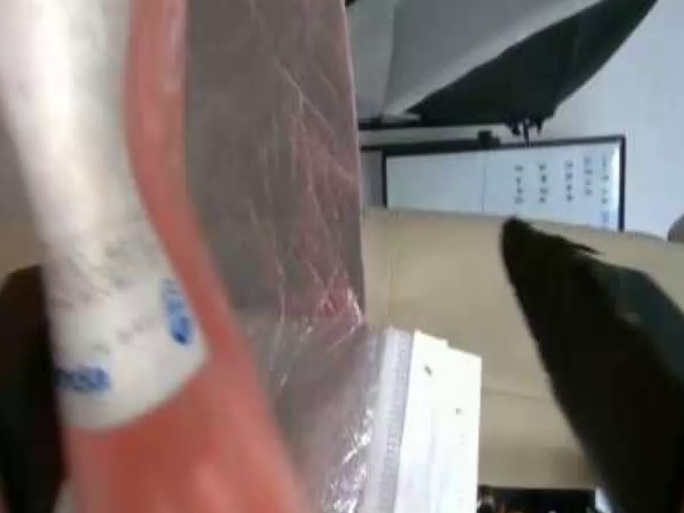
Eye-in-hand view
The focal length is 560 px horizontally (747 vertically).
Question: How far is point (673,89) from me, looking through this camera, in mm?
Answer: 2539mm

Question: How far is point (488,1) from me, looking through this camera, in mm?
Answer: 1499mm

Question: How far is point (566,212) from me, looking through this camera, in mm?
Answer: 2297mm

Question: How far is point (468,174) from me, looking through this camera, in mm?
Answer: 2345mm

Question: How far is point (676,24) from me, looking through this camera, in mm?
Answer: 2529mm

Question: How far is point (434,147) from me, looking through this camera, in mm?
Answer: 2344mm

